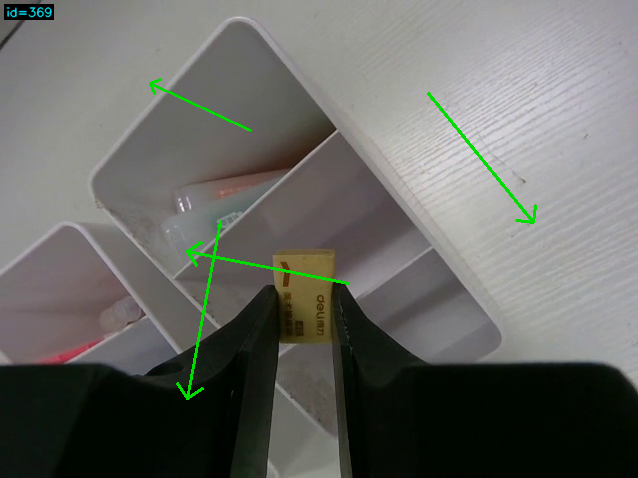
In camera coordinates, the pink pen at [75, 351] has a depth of 20.9 cm.
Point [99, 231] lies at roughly 16.9 cm from the camera.
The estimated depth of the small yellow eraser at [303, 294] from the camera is 13.4 cm.
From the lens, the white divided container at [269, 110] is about 16.9 cm away.
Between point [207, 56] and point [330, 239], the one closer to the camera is point [207, 56].
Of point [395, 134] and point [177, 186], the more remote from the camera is point [395, 134].
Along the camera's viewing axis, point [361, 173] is 17.8 cm out.
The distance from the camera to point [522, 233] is 21.4 cm.
